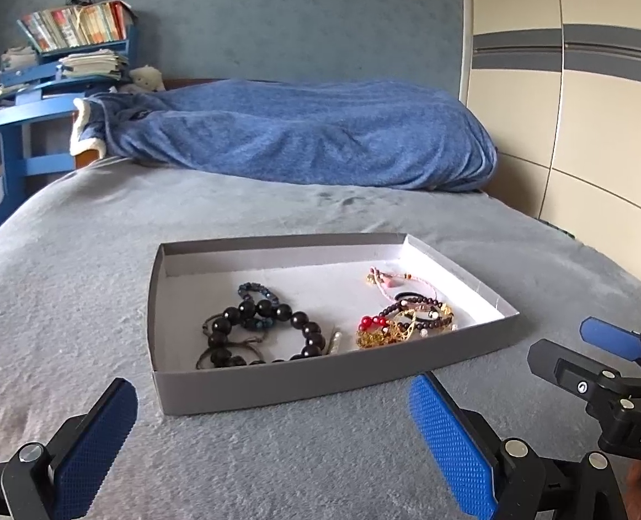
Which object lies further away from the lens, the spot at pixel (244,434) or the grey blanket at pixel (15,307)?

The grey blanket at pixel (15,307)

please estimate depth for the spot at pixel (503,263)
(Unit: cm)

51.1 cm

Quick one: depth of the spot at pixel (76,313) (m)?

0.234 m

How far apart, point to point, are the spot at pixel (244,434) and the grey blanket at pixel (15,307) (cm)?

24.4 cm

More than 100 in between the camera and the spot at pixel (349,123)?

No

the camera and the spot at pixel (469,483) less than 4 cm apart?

No

